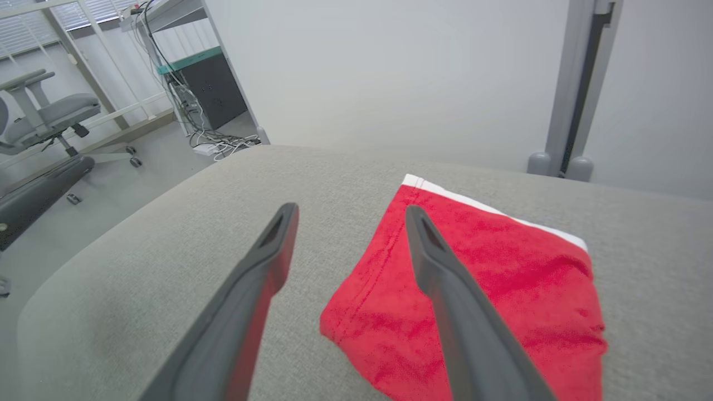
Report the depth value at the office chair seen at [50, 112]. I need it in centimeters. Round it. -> 168 cm.
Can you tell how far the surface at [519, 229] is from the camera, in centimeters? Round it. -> 19 cm or so.
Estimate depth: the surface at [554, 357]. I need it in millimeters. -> The surface at [554, 357] sits about 133 mm away.
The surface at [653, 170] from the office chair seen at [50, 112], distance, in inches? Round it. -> Around 112 in.
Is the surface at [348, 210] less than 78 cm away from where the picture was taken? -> Yes
